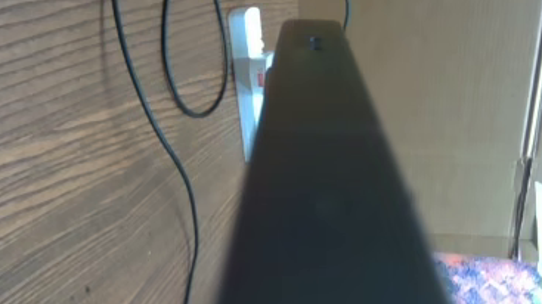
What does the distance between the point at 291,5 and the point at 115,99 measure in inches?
22.09

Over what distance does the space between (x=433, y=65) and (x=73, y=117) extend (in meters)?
0.730

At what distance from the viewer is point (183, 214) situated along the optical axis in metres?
0.511

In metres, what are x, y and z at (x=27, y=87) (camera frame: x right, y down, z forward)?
(-0.152, -0.040, 0.303)

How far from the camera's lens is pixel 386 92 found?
0.944 m

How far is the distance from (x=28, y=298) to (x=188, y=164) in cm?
23.8

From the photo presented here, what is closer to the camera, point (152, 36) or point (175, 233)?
point (152, 36)

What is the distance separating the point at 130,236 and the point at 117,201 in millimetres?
38

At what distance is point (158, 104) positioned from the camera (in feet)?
1.498

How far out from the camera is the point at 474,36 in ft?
2.875

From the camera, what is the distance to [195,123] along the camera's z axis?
0.529m

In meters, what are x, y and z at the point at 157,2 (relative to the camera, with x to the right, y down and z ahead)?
(-0.104, -0.135, 0.450)

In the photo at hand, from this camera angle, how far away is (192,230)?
531mm

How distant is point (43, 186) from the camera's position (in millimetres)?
316

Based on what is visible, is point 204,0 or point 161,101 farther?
point 204,0

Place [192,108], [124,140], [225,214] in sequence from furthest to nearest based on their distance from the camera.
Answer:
[225,214]
[192,108]
[124,140]

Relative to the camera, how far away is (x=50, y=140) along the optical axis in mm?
322

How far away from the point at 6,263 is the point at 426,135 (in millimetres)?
813

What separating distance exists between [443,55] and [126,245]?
70.8cm

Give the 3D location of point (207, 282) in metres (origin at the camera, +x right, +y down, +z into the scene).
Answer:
(-0.077, 0.158, 0.567)

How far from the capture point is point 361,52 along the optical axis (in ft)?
3.077

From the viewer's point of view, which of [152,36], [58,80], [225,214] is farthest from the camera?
[225,214]

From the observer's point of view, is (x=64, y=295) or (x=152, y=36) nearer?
(x=64, y=295)
